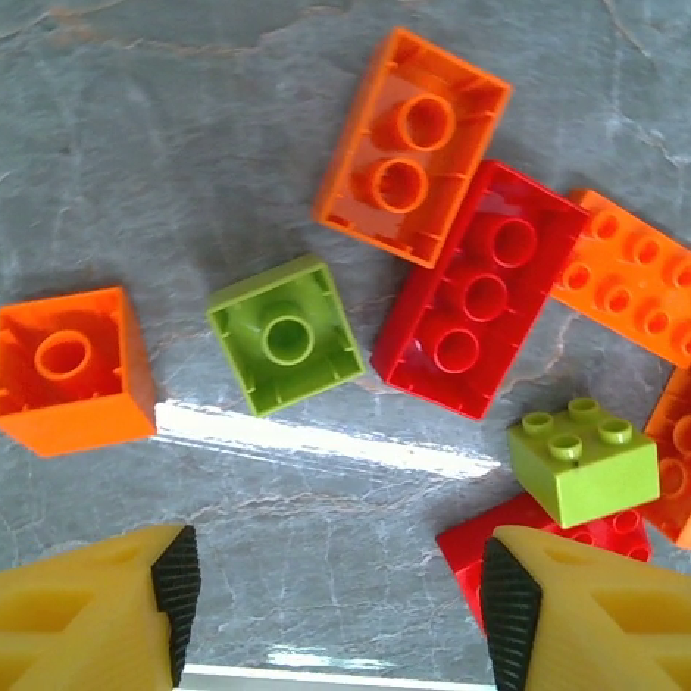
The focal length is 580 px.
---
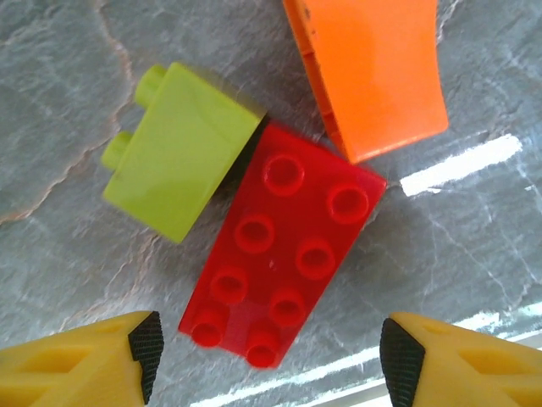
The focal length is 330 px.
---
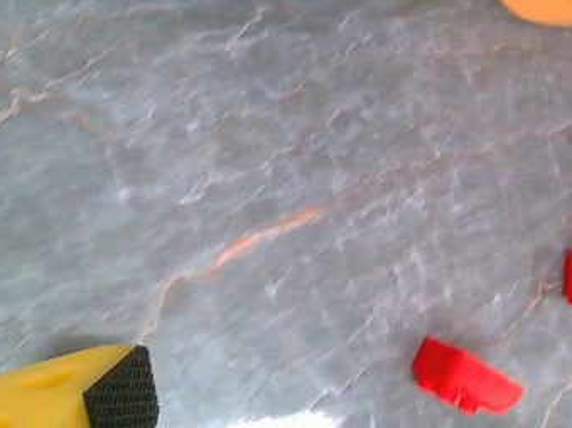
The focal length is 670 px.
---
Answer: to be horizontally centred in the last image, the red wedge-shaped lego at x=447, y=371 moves left.
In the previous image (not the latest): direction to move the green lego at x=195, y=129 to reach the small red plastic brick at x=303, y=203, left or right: right
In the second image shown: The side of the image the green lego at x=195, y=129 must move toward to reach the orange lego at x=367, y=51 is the right.
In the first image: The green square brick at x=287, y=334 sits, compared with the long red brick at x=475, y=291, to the left in the photo.
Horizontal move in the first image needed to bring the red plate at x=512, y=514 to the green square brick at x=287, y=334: left.
